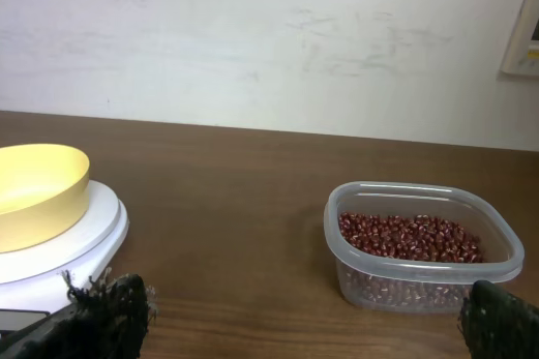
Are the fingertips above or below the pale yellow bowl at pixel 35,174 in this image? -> Below.
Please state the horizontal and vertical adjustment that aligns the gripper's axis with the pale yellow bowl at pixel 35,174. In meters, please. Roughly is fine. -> 0.28m to the left, 0.07m down.
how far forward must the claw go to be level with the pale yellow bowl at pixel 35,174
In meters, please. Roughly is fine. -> 0.23m.
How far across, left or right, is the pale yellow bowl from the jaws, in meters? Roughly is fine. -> 0.28m to the left.
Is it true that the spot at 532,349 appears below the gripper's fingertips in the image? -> Yes.
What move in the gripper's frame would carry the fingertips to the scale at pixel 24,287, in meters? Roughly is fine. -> 0.23m to the left, 0.12m down, 0.13m forward.
